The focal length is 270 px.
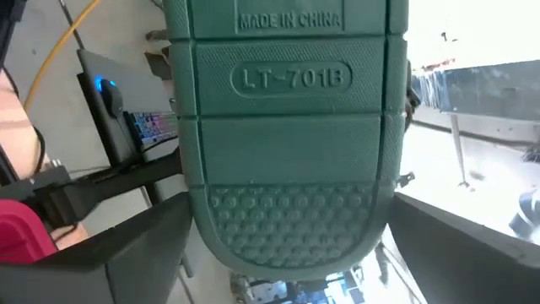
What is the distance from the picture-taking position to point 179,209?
0.298ft

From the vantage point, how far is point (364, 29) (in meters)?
0.085

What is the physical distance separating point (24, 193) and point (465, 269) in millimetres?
683

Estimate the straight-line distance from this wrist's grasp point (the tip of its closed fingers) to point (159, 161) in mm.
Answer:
463

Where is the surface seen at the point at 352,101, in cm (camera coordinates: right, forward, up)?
(2.8, 9.0, 1.7)

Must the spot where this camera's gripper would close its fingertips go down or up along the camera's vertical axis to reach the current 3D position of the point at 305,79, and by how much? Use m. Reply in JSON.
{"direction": "up", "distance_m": 0.043}

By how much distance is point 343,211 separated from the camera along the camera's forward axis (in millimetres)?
98

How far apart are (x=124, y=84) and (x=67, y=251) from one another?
3.419 ft

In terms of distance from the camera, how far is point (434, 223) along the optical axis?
0.081m

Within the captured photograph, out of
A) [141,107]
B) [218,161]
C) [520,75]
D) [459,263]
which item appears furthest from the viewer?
[520,75]

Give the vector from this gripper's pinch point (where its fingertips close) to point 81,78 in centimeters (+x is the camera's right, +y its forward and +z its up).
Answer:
(-56.1, 68.8, 24.2)

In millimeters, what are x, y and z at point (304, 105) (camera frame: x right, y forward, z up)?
(12, 91, 16)

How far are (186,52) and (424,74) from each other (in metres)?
3.157

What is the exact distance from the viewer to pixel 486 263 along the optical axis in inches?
2.54

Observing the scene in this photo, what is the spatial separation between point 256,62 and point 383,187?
0.062 m

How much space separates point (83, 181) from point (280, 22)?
0.535 m

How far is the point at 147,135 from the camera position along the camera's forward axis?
38.12 inches

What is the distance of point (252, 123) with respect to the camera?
0.092 metres

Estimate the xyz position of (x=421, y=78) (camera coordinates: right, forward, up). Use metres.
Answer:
(1.560, 2.757, 0.771)

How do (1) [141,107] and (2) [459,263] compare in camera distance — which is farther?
(1) [141,107]

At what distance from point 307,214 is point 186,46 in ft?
0.230

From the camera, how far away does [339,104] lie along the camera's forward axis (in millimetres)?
90

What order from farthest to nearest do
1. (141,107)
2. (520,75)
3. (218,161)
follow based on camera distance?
1. (520,75)
2. (141,107)
3. (218,161)

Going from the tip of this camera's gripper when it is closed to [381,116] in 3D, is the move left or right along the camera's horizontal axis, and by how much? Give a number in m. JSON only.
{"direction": "right", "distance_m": 0.027}

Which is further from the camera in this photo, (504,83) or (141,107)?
(504,83)

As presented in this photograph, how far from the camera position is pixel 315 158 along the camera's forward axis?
0.095 metres

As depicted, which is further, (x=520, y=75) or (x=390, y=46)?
(x=520, y=75)
